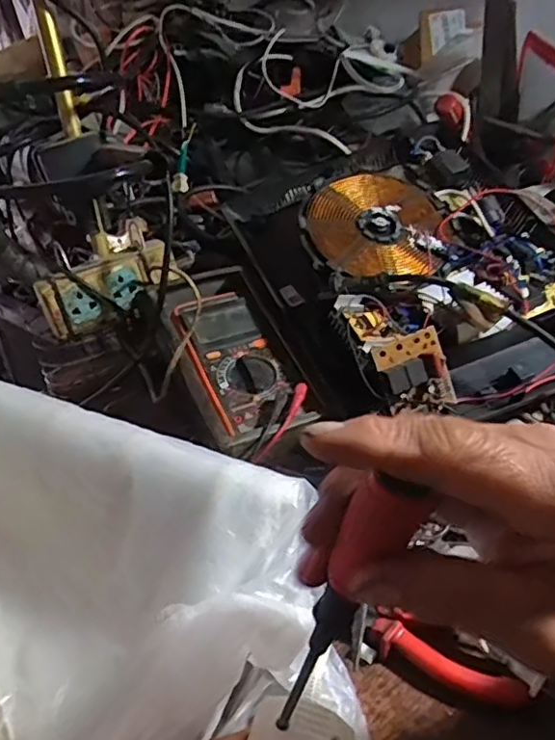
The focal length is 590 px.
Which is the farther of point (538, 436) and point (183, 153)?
point (183, 153)

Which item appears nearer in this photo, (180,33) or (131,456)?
(131,456)

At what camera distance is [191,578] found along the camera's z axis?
317mm

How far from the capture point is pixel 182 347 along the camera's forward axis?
1.744 feet

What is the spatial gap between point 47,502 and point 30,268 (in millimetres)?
308

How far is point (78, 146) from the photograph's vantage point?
1.843 ft

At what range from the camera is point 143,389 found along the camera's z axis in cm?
63.7

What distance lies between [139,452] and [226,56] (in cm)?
87.7

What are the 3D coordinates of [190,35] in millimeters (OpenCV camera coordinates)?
(-155, -595, 1054)

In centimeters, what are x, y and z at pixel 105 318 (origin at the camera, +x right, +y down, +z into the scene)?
(-17.1, -5.1, 59.1)

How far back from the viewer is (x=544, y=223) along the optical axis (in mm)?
645

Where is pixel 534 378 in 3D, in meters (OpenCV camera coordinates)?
(0.221, 0.007, 0.511)

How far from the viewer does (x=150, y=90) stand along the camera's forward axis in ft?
3.39

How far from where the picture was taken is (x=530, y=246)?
590 millimetres

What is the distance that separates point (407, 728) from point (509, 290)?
364mm

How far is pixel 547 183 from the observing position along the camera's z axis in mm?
981

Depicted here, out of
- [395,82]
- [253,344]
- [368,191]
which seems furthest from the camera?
[395,82]

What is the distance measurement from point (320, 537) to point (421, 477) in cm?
5.3

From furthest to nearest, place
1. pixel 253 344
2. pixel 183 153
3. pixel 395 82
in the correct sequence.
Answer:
1. pixel 395 82
2. pixel 183 153
3. pixel 253 344

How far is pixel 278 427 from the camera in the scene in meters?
0.49

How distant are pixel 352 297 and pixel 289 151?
1.835ft

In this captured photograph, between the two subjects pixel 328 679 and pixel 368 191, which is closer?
pixel 328 679

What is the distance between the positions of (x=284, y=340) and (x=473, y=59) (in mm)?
730
